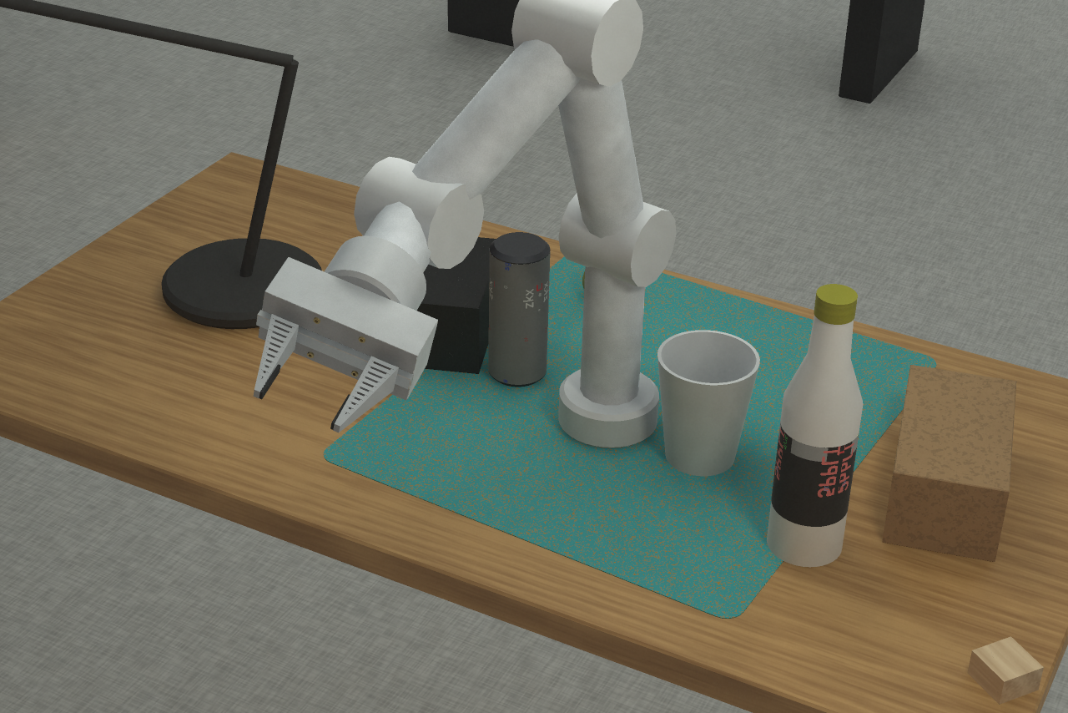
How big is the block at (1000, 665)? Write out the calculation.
Real size ~ 4.5 cm
Edges: (982, 647), (1028, 693)
Size in pixels = sqrt((1028 - 982)**2 + (693 - 647)**2) = 65 px
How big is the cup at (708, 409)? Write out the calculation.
Real size ~ 12.2 cm
Edges: (708, 331), (708, 475)
Size in pixels = 475 - 331 = 144 px
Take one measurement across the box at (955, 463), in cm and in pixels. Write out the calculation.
Real size ~ 8.8 cm
Edges: (896, 454), (1009, 472)
Size in pixels = sqrt((1009 - 896)**2 + (472 - 454)**2) = 114 px
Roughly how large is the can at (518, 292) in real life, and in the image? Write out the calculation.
Real size ~ 14.0 cm
Edges: (515, 386), (520, 232)
Size in pixels = sqrt((520 - 515)**2 + (386 - 232)**2) = 154 px
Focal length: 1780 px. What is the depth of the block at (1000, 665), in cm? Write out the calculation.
Distance = focal length * real size / size in pixels = 1780 * 4.5 / 65 = 123.2 cm
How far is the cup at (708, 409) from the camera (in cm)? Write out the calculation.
Distance = focal length * real size / size in pixels = 1780 * 12.2 / 144 = 150.8 cm
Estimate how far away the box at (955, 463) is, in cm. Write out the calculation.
Distance = focal length * real size / size in pixels = 1780 * 8.8 / 114 = 137.4 cm
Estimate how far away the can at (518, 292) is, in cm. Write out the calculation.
Distance = focal length * real size / size in pixels = 1780 * 14.0 / 154 = 161.8 cm
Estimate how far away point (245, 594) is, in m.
2.714
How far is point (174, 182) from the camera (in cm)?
385.6
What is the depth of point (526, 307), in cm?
156.1
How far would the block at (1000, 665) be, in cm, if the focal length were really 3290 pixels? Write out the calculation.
Distance = focal length * real size / size in pixels = 3290 * 4.5 / 65 = 227.8 cm
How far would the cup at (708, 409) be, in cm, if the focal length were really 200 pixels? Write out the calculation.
Distance = focal length * real size / size in pixels = 200 * 12.2 / 144 = 16.9 cm
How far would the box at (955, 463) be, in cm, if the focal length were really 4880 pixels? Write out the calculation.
Distance = focal length * real size / size in pixels = 4880 * 8.8 / 114 = 376.7 cm
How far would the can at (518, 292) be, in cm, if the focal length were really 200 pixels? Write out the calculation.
Distance = focal length * real size / size in pixels = 200 * 14.0 / 154 = 18.2 cm
